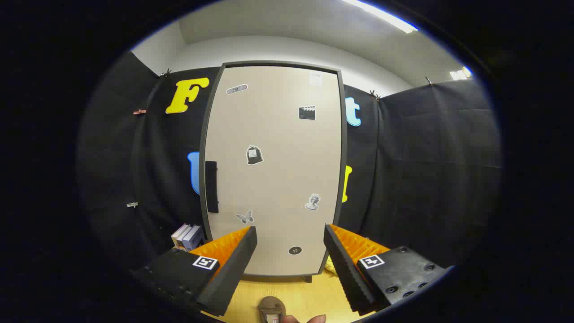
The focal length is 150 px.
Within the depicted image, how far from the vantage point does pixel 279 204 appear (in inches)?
13.84

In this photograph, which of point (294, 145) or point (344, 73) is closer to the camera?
point (294, 145)

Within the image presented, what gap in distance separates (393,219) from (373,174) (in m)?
0.470

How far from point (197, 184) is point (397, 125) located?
1.418 meters

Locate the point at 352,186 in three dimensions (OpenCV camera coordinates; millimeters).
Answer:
(505, 177, 1117)

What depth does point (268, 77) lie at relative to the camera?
0.328 meters

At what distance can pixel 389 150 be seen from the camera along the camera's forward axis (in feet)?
3.106

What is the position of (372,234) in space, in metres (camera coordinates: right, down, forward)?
(0.681, 0.640, 0.968)

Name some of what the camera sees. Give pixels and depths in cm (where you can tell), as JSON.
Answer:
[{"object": "shoe cabinet", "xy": [273, 170], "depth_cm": 34.4}, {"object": "cabinet door", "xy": [278, 148], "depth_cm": 34.3}, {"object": "wooden floor", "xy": [309, 291]}]

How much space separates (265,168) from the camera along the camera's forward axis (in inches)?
13.43

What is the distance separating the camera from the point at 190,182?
711mm

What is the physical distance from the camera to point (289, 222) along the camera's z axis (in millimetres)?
357

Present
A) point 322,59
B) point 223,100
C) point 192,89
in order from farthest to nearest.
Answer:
1. point 322,59
2. point 192,89
3. point 223,100

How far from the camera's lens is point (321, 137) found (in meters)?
0.355

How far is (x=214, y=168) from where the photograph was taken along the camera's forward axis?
31.6 cm

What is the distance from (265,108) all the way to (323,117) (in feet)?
0.494

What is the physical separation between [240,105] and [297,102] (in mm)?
146

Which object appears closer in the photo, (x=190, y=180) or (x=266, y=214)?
(x=266, y=214)
